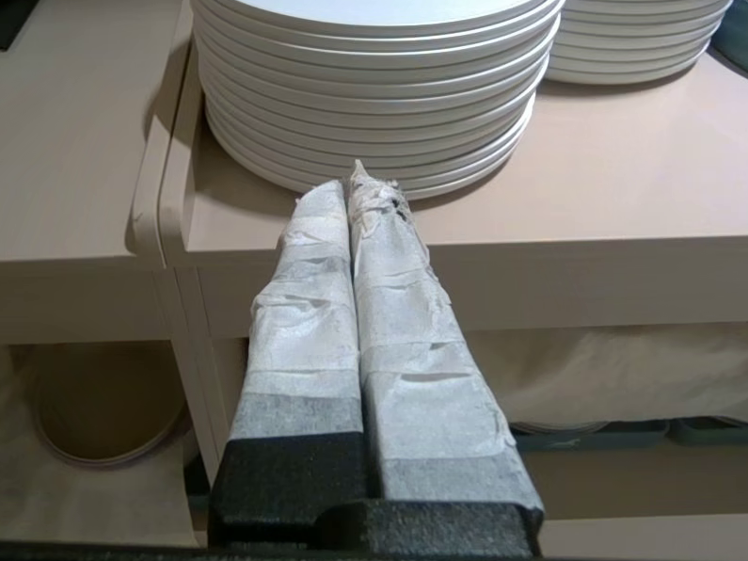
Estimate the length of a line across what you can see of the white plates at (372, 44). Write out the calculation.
Real span ≈ 21.5 cm
Edge pixels: (196, 44), (553, 44)
Apparent span = 553 − 196 = 357 px
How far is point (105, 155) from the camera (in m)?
0.434
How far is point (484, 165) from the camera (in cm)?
38.7
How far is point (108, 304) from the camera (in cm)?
39.6
